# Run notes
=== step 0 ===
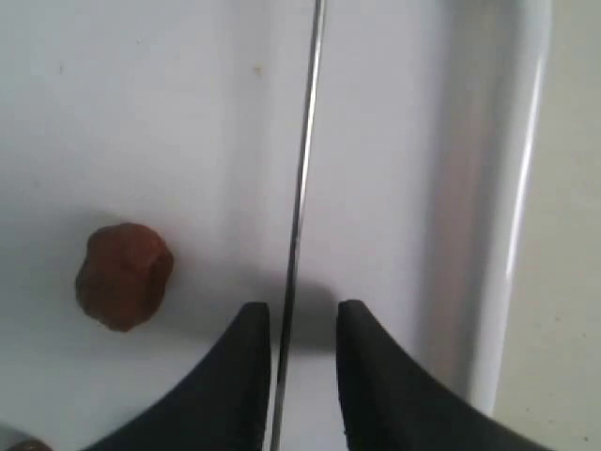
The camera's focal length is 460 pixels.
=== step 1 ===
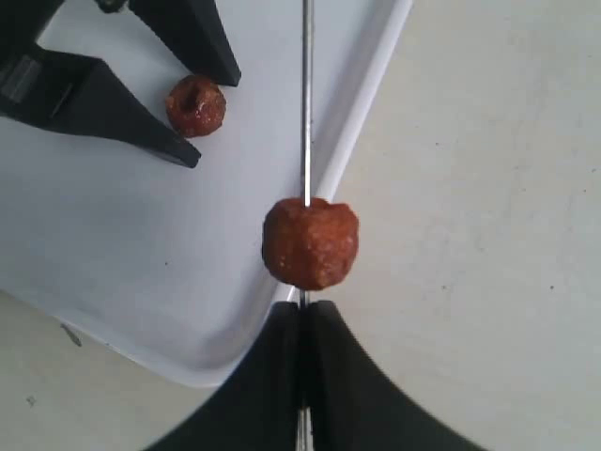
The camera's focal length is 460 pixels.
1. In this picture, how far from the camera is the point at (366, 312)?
178 mm
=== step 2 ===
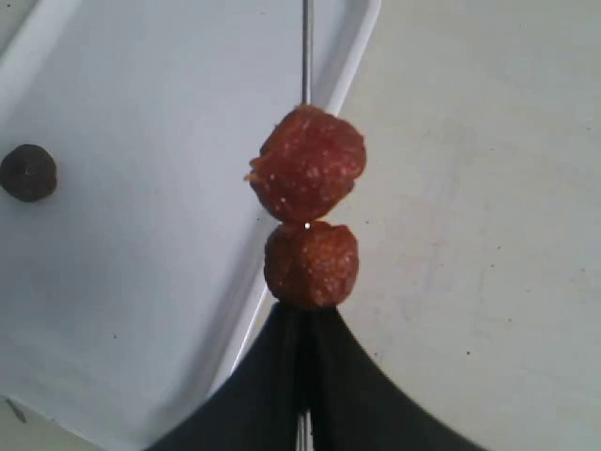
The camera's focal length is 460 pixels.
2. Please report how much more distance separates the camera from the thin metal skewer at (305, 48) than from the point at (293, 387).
159 mm
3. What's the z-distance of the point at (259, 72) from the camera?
243 mm
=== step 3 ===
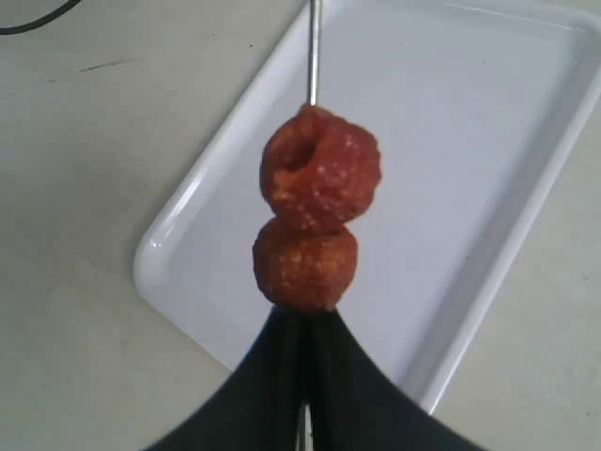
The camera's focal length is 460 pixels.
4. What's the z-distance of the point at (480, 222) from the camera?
234 mm
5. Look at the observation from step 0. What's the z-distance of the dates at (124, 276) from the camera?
114 mm
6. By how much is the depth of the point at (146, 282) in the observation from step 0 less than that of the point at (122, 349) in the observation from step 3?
163 mm
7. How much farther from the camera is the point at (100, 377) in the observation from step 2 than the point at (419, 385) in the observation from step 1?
34 mm
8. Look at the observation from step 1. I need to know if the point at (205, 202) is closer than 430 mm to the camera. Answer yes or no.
Yes
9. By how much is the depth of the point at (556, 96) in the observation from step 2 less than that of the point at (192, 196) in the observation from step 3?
83 mm
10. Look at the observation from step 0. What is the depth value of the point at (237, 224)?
124 mm
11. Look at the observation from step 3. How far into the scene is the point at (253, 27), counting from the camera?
351 mm
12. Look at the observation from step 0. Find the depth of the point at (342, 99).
112 mm
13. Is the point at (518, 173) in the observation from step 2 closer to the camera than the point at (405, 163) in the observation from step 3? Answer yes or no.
Yes
